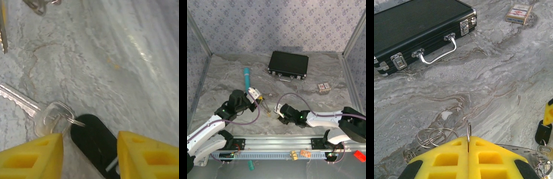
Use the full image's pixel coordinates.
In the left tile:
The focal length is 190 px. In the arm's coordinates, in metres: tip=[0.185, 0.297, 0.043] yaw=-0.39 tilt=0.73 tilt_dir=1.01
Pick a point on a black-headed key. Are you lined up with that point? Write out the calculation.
Black-headed key: at (95, 140)
Going straight down, the gripper lands at: (84, 137)
Gap right in the image ≈ 0.007 m
Gap up in the image ≈ -0.001 m
Image right, in the arm's axes = (cos(yaw), sin(yaw)) = (cos(-0.39), sin(-0.39)) = (0.925, -0.380)
Image up, in the arm's axes = (-sin(yaw), cos(yaw)) = (0.380, 0.925)
Move = gap right × image right + gap up × image up = 0.007 × (0.925, -0.380) + (-0.001) × (0.380, 0.925) = (0.006, -0.004) m
New position = tip + move = (0.185, 0.297) + (0.006, -0.004) = (0.191, 0.293) m
Distance to move = √(0.006² + (-0.004)²) = 0.007 m
Lined up (within 0.02 m)? 0.007 < 0.02, so yes
